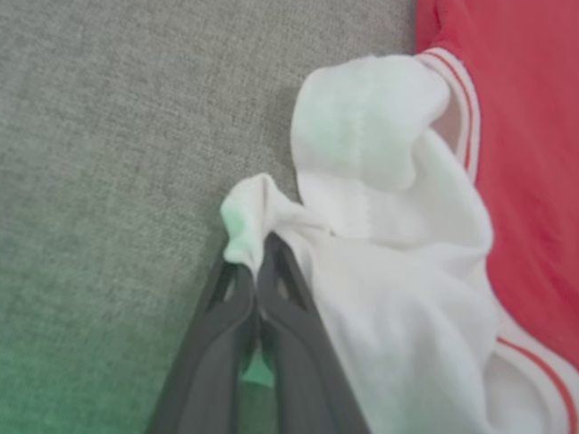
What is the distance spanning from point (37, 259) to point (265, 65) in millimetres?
82

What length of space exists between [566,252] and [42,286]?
0.164m

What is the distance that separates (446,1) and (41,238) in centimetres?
16.2

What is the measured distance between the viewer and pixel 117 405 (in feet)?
0.307

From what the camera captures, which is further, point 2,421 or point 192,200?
point 192,200

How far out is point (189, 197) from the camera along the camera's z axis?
110 millimetres

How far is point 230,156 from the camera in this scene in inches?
4.60

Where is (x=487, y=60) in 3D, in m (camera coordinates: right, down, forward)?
(0.077, -0.061, 0.171)

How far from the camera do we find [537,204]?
16.4cm

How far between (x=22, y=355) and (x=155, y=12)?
9.4 cm

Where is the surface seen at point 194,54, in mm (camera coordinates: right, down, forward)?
(-27, -47, 121)

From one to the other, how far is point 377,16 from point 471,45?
1.54 inches

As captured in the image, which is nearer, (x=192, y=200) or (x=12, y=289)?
(x=12, y=289)

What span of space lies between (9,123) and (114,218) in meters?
0.033

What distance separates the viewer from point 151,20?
4.67 inches

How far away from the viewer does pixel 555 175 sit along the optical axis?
0.172 meters

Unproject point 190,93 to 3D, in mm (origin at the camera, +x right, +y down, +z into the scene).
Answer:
(-27, -34, 117)

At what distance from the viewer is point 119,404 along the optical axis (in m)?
0.094

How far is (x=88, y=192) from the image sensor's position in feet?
0.329

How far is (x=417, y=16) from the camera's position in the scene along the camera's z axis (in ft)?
0.548
